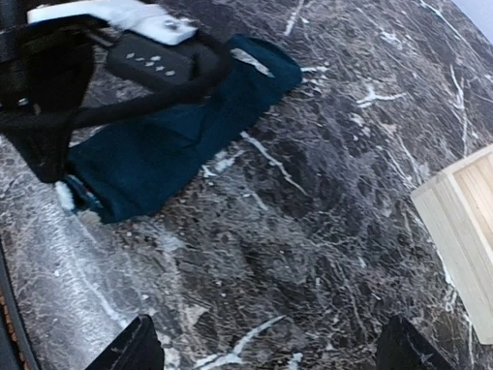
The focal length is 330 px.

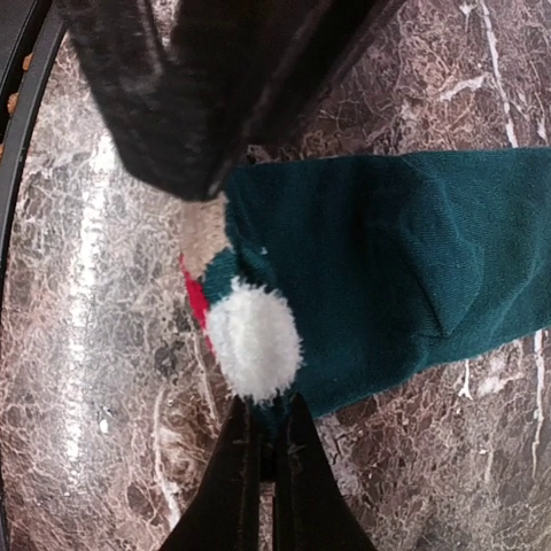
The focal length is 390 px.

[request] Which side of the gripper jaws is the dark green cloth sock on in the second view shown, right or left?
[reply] right
